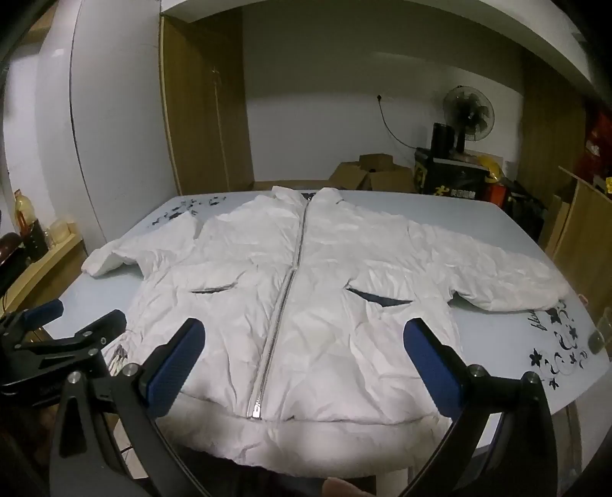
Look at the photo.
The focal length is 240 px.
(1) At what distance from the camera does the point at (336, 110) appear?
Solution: The estimated depth of the point at (336, 110) from the camera is 164 cm.
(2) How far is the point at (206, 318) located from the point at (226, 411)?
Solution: The distance separating the point at (206, 318) and the point at (226, 411) is roughly 15 cm.
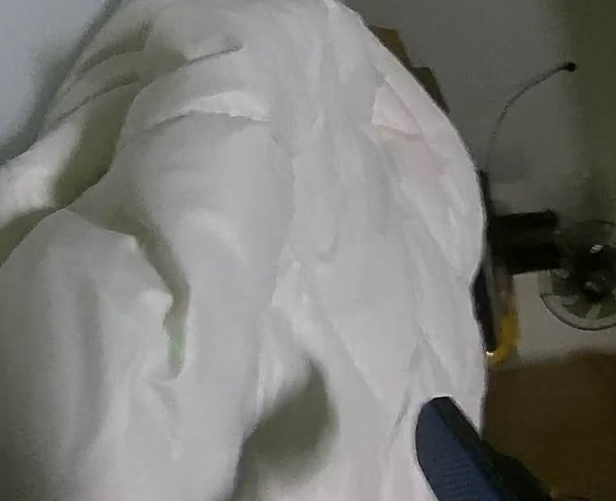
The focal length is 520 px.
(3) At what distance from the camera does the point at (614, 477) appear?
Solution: The estimated depth of the point at (614, 477) from the camera is 181 cm.
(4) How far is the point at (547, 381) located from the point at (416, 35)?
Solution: The distance separating the point at (547, 381) and the point at (416, 35) is roughly 174 cm.
